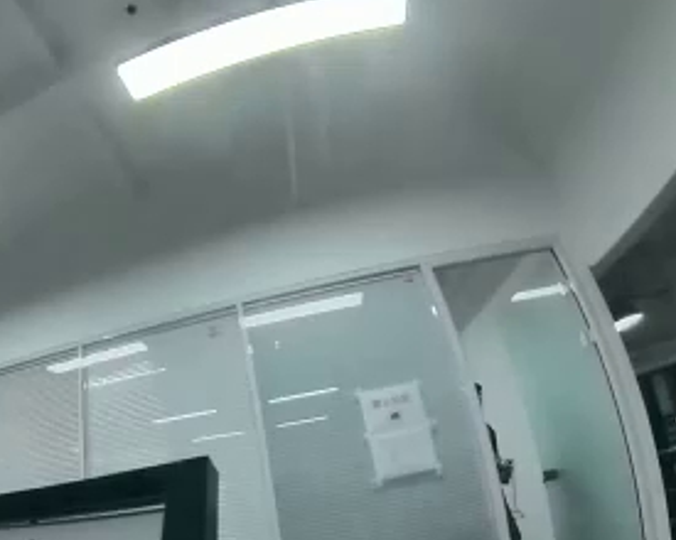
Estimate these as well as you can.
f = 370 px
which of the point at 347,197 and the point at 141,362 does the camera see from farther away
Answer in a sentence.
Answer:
It's the point at 347,197.
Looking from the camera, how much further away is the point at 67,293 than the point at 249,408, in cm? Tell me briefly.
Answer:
35 cm more distance.
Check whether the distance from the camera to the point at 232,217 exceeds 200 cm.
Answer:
yes
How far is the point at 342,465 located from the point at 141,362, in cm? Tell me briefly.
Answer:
Just about 139 cm.
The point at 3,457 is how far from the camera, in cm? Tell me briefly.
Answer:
Roughly 159 cm from the viewpoint.
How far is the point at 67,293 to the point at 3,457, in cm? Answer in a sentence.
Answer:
I get 137 cm.
